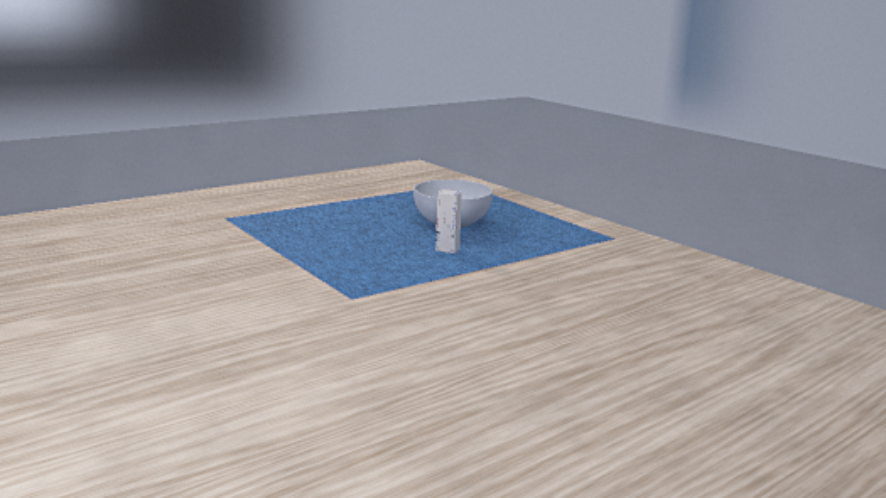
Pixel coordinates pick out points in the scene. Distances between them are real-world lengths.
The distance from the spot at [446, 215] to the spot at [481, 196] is 13.7 centimetres.
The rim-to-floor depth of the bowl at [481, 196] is 3.7 centimetres.
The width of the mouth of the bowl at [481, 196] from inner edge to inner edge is 8.8 centimetres.
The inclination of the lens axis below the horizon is 19 deg.
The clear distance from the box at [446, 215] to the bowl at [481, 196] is 4.3 centimetres.
